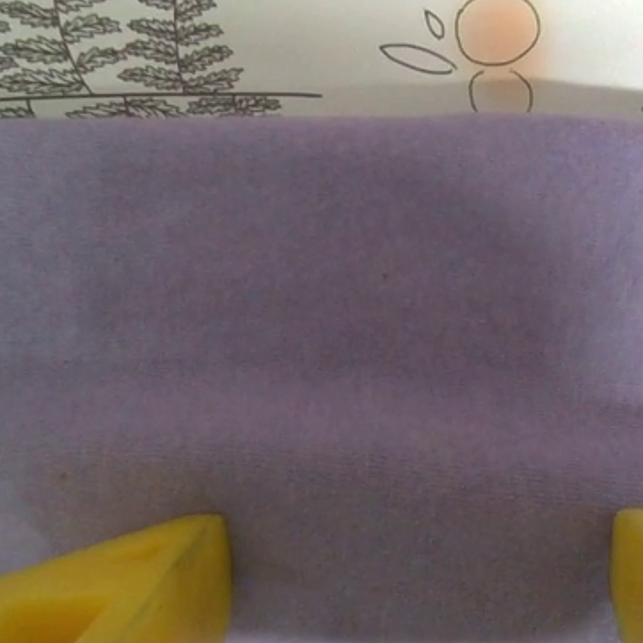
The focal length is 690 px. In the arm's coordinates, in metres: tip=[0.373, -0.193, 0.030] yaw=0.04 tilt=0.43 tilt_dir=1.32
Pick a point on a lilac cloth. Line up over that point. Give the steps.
Lilac cloth: pixel (414, 347)
Going straight down, the gripper lands at: (418, 535)
Error right in the picture ≈ 0.000 m
Error up in the picture ≈ 0.026 m
Picture right, in the arm's axes = (cos(yaw), sin(yaw)) = (cos(0.04), sin(0.04)) = (0.999, 0.040)
Picture up, in the arm's axes = (-sin(yaw), cos(yaw)) = (-0.040, 0.999)
Move = error right × picture right + error up × picture up = 0.000 × (0.999, 0.040) + 0.026 × (-0.040, 0.999) = (-0.001, 0.026) m
Target = tip + move = (0.373, -0.193) + (-0.001, 0.026) = (0.372, -0.167) m
Distance to move = √((-0.001)² + 0.026²) = 0.026 m
Lined up before the move (within 0.02 m)? 0.026 ≥ 0.02, so no
